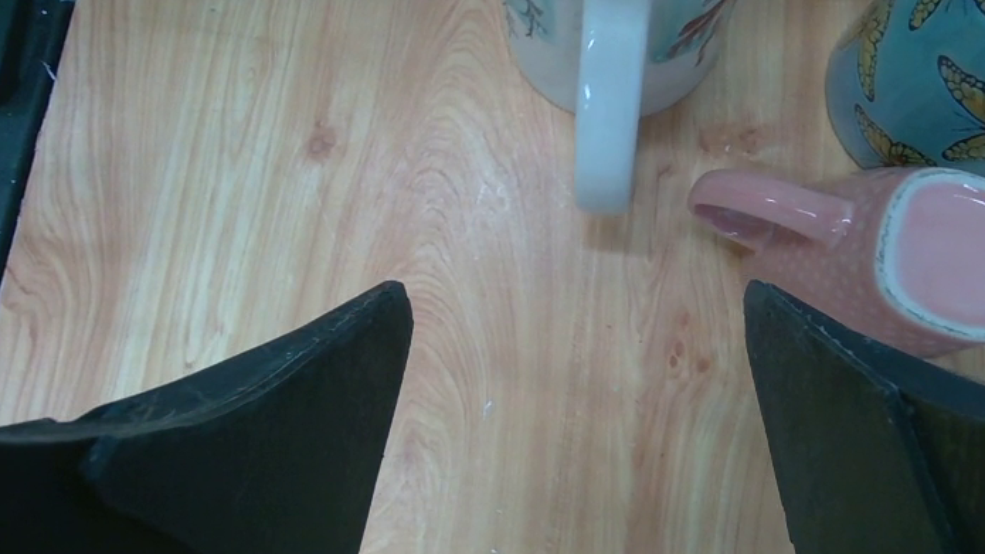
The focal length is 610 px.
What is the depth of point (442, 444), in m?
0.23
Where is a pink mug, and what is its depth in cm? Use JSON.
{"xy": [904, 247], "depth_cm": 15.6}
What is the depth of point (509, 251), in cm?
24.3
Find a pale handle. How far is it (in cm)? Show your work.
Pixel: (617, 16)
Edges: (579, 81), (643, 85)
Span in the image = sqrt((643 - 579)^2 + (85 - 81)^2) = 64 px
Physical span: about 1.6 cm
Distance from the camera = focal length * physical span / span in the image = 610 * 1.6 / 64 = 15.2 cm
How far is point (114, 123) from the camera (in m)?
0.25
